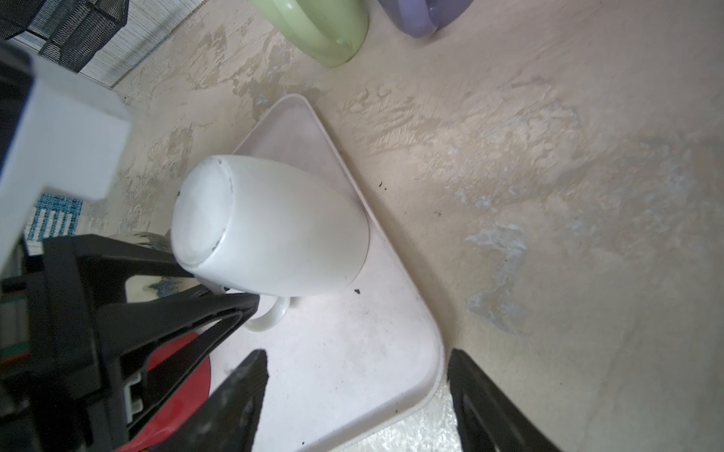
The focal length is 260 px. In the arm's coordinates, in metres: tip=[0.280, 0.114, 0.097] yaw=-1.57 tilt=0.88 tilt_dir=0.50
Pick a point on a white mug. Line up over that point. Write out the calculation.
White mug: pixel (273, 231)
Where the gripper would land: (417, 339)
Gap right in the picture ≈ -0.041 m
Gap up in the picture ≈ 0.053 m
Picture right, in the arm's axes = (cos(yaw), sin(yaw)) = (cos(-1.57), sin(-1.57)) = (0.001, -1.000)
Picture up, in the arm's axes = (-sin(yaw), cos(yaw)) = (1.000, 0.001)
Move = gap right · picture right + gap up · picture up = -0.041 · (0.001, -1.000) + 0.053 · (1.000, 0.001) = (0.053, 0.041) m
Goal = tip + move = (0.280, 0.114) + (0.053, 0.041) = (0.333, 0.155) m
Length of the move = √(0.053² + 0.041²) = 0.067 m
Already lined up (within 0.02 m)? 0.067 ≥ 0.02, so no
